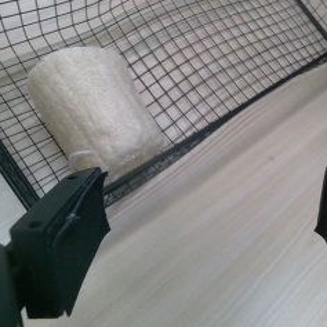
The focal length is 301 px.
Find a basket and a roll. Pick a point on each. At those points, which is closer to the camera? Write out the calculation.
Basket: pixel (250, 83), depth ≈ 29.6 cm
Roll: pixel (94, 115), depth ≈ 17.1 cm
Depths: 17.1 < 29.6
Closer: roll
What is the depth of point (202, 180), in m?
0.25
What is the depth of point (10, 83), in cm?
22.3
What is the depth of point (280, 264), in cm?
24.8
